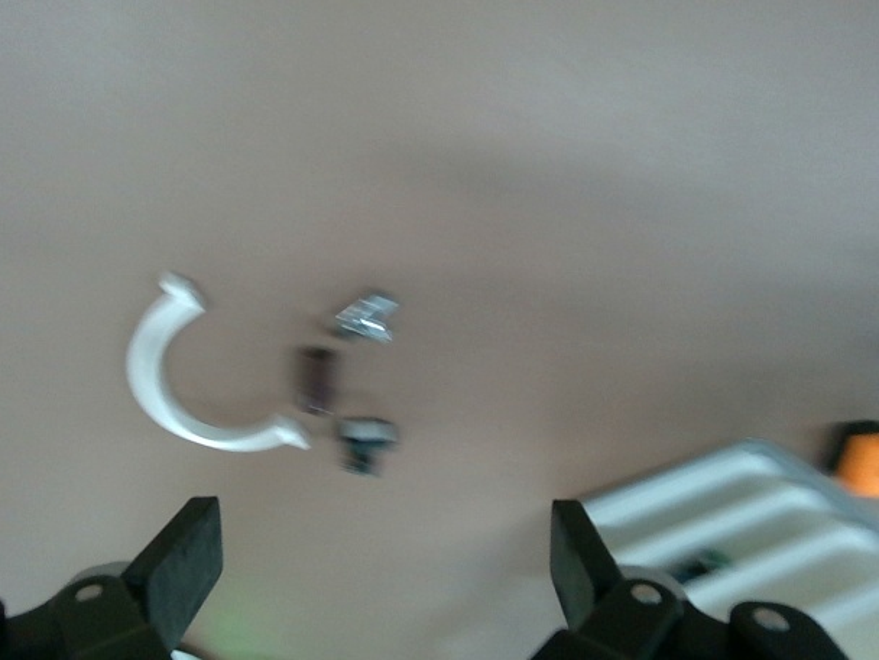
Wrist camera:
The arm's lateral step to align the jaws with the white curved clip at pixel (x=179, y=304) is 20.0 cm to the left.
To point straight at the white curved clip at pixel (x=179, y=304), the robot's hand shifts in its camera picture up.
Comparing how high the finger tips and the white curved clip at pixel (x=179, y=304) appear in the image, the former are lower.
